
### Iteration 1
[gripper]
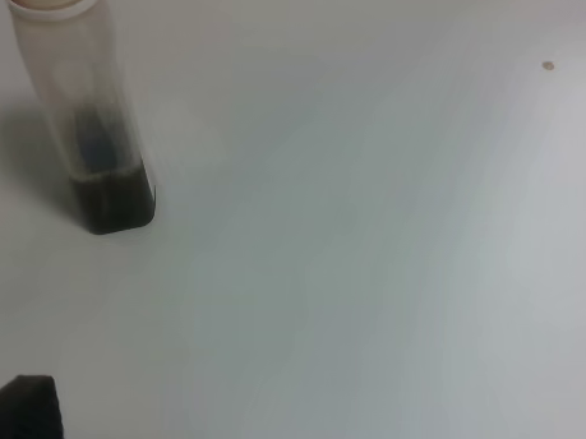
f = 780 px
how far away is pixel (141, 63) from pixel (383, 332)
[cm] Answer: 22.0 centimetres
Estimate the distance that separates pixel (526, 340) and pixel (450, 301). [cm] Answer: 3.8 centimetres
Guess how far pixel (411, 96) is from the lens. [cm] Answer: 45.2 centimetres
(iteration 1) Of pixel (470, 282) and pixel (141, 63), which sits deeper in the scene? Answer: pixel (141, 63)

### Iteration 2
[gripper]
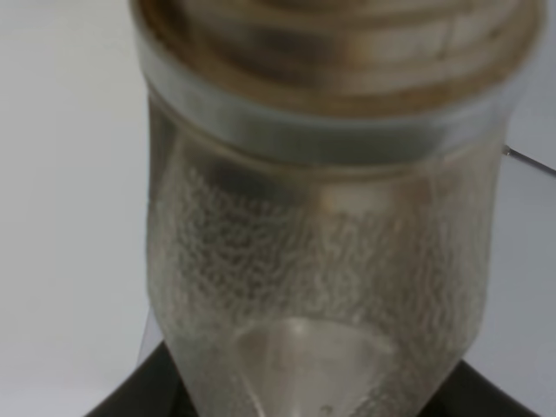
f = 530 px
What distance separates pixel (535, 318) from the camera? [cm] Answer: 32.7 centimetres
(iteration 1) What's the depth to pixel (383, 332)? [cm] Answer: 35.0 centimetres
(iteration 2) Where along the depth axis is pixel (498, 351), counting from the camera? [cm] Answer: 33.7 centimetres

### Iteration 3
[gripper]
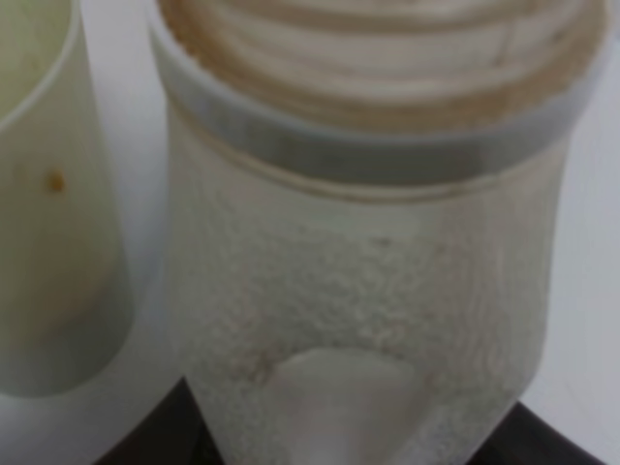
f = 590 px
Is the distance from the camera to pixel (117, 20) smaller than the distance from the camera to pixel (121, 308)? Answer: no
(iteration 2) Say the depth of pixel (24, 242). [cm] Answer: 28.6 centimetres
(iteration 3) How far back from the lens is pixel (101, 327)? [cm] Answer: 18.4 centimetres

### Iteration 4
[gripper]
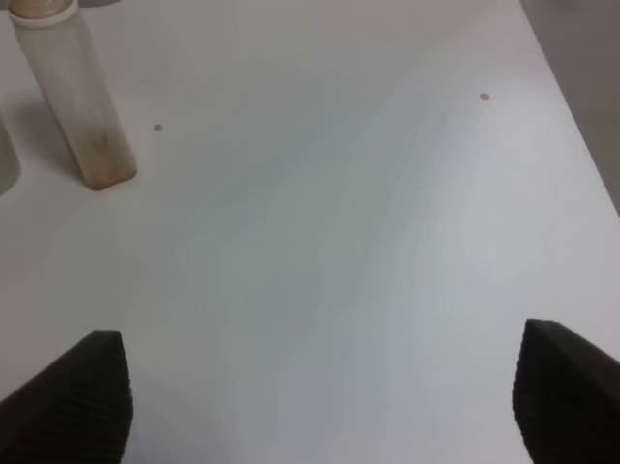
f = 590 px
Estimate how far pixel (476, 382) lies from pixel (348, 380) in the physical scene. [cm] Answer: 7.1 centimetres
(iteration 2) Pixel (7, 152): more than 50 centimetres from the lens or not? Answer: no
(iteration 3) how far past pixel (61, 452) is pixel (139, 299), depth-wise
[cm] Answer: 3.2 centimetres
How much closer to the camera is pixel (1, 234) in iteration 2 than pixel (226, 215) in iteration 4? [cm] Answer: 12.4 centimetres
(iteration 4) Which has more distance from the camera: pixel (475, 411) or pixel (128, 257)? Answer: pixel (128, 257)
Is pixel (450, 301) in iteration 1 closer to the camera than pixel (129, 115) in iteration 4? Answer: yes
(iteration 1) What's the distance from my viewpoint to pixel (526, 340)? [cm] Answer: 35.1 centimetres
